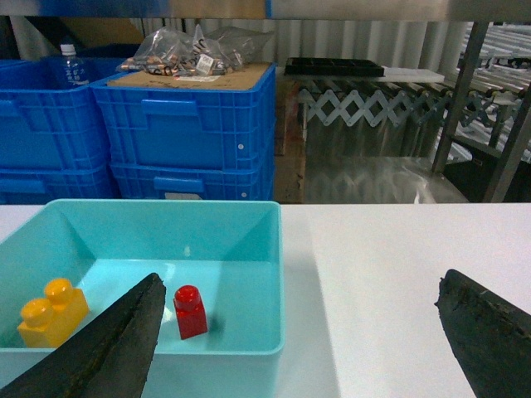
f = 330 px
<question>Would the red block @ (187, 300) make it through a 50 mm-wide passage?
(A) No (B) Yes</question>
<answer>(B)</answer>
